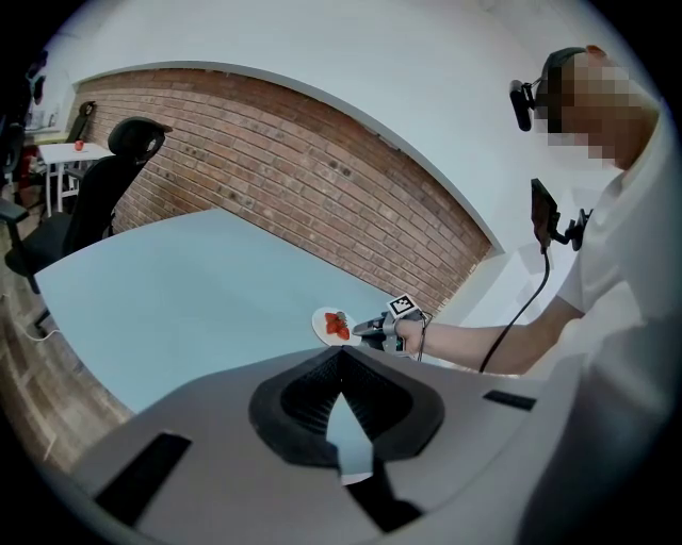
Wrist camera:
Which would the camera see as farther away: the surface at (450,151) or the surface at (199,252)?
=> The surface at (450,151) is the farther one.
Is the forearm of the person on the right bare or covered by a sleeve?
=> Bare
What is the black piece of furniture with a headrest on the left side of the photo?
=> An office chair
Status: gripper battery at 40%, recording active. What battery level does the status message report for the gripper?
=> The gripper battery is at 40%.
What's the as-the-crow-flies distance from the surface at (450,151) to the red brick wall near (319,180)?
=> It comes to 62.0 cm.
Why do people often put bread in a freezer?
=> Freezing bread helps it keep for longer without going mouldy.
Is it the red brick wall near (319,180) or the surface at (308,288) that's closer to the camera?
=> It looks like the surface at (308,288) is nearer.
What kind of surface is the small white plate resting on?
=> A pale blue tabletop
